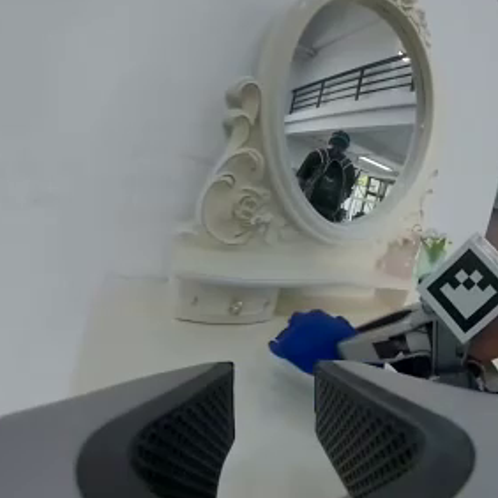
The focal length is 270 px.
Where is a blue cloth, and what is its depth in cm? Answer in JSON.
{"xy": [313, 332], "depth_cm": 30.1}
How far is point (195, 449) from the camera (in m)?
0.08
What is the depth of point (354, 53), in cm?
57.0
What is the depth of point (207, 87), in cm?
47.7
